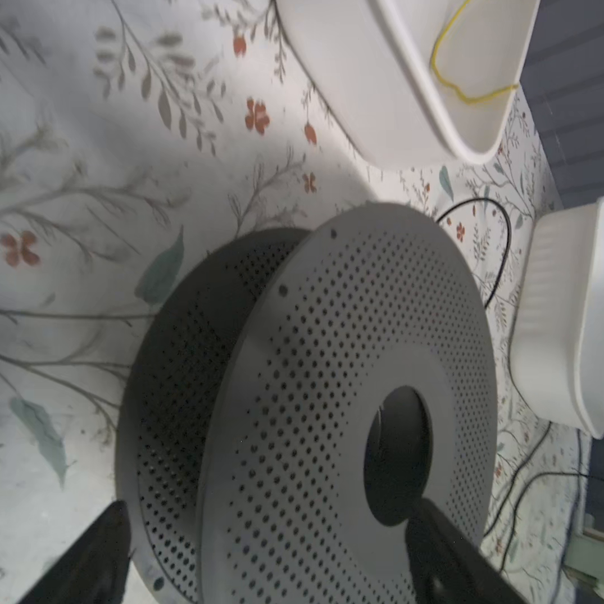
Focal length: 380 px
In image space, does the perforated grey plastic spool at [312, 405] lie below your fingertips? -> No.
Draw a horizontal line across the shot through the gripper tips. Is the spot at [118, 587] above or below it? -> In the shot, the spot at [118, 587] is below the gripper tips.
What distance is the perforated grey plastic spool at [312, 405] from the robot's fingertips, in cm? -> The gap between the jaw tips and the perforated grey plastic spool at [312, 405] is about 4.0 cm.
